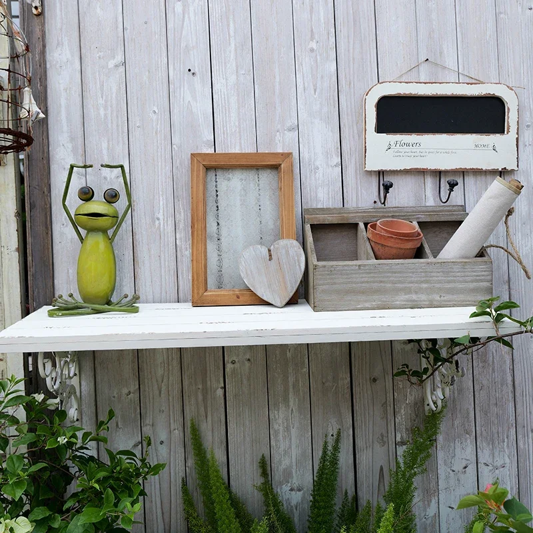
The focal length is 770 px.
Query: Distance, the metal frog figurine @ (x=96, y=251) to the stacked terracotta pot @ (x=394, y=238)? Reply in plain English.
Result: Taking depth into account, the metal frog figurine @ (x=96, y=251) and the stacked terracotta pot @ (x=394, y=238) are 0.59 m apart.
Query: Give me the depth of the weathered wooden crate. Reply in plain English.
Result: From the viewpoint of this photo, the weathered wooden crate is 1.46 m away.
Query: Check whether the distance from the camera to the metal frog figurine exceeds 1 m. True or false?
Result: true
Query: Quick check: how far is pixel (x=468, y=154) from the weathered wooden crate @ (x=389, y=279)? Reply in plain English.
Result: The straight-line distance between pixel (x=468, y=154) and the weathered wooden crate @ (x=389, y=279) is 0.39 m.
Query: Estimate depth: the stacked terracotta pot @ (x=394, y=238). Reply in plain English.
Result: From the viewpoint of this photo, the stacked terracotta pot @ (x=394, y=238) is 1.49 m away.
